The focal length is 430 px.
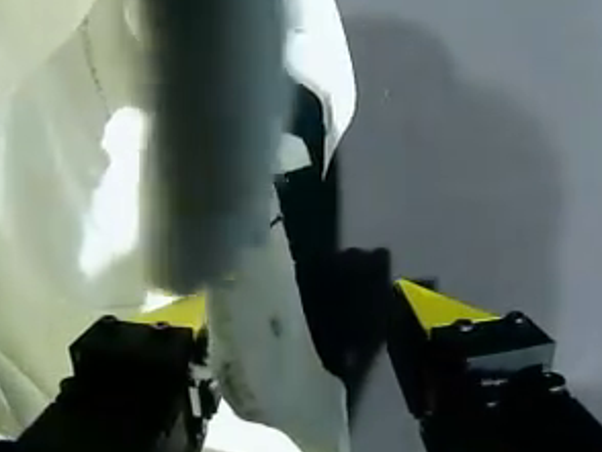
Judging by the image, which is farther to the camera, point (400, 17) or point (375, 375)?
point (375, 375)

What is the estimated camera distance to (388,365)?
0.575ft

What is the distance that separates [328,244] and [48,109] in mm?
127

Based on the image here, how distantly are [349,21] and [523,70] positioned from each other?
7.8cm

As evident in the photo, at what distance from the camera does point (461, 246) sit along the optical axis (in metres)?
0.168

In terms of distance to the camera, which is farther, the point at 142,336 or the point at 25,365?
the point at 25,365

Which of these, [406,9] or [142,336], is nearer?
[142,336]

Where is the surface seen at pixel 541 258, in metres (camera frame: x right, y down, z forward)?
(0.104, 0.019, 0.170)

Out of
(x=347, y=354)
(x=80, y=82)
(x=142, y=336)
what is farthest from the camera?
(x=347, y=354)

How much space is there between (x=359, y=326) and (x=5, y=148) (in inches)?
6.64

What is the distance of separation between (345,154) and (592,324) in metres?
0.150

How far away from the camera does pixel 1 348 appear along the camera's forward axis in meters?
0.172

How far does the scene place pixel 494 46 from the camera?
0.155 meters

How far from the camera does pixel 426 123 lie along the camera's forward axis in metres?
0.160

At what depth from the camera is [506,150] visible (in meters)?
0.162

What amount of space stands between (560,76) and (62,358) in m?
0.253

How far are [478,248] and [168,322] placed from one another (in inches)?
4.92

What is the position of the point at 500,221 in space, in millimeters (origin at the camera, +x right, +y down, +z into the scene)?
(82, 1, 167)

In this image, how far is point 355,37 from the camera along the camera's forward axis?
0.155 metres

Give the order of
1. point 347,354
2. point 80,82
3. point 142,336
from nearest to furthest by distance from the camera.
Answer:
point 142,336
point 80,82
point 347,354

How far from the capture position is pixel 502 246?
16.8 cm

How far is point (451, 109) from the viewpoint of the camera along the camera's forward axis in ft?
0.523

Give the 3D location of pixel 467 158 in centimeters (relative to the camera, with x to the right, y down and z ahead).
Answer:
(6.6, -2.5, 16.2)
